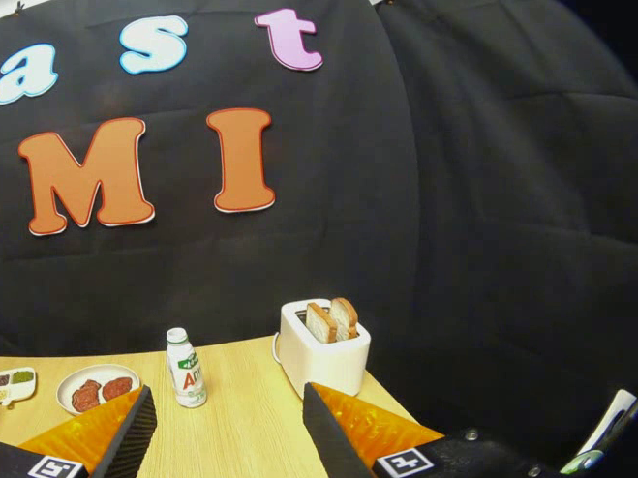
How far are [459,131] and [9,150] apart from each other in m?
1.345

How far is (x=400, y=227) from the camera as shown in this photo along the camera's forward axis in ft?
3.478

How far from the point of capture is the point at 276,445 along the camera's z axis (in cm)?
40.2

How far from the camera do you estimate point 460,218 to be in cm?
91.2

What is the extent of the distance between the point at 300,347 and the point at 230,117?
673 mm

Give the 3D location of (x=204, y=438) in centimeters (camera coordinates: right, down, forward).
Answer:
(-16.6, 39.1, 40.1)

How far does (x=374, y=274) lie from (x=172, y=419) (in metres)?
0.796

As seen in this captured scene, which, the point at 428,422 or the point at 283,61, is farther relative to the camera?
the point at 428,422

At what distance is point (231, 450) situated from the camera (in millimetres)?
380

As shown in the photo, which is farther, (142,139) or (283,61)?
(283,61)

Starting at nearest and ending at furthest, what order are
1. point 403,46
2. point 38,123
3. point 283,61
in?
point 38,123, point 283,61, point 403,46

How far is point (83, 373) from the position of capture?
53.8cm

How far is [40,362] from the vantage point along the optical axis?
54.3 centimetres

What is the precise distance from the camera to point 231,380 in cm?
59.2

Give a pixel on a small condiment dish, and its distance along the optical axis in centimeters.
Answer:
[9,383], 38.9 centimeters

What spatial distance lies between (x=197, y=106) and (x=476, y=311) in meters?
1.041

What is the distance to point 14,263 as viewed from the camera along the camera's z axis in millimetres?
568

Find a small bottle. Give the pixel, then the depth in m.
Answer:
(185, 369), 0.465 m

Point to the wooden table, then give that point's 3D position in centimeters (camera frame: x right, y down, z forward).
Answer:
[239,451], at (-9.7, 38.9, 38.0)

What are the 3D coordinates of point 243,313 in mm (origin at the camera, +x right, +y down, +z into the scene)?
(-221, 258, 891)
